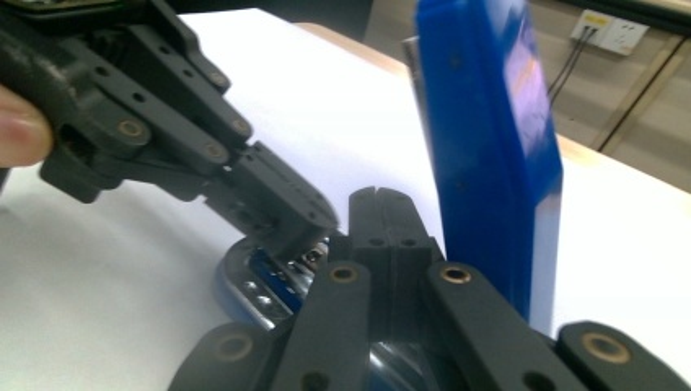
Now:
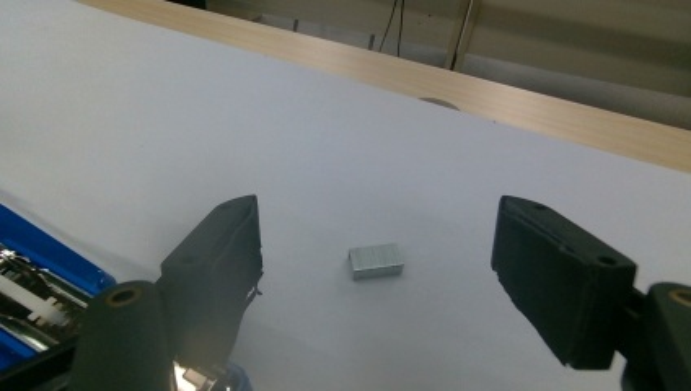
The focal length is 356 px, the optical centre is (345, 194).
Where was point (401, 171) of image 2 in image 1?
out of view
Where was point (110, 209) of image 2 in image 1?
hidden
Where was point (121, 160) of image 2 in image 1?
hidden
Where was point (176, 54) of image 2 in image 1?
hidden
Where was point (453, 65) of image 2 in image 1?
hidden
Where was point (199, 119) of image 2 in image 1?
hidden
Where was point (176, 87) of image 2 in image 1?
hidden
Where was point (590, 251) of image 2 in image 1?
on the gripper
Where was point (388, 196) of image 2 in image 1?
out of view
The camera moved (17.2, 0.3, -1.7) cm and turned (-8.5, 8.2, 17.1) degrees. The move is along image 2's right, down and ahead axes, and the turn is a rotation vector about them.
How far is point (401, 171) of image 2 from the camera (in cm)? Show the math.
Same point in image 1: out of view, so can't triangulate
Depth by eye ≈ 21.7 cm
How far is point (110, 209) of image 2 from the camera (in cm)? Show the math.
Same point in image 1: hidden, so can't triangulate
Depth by eye ≈ 18.7 cm
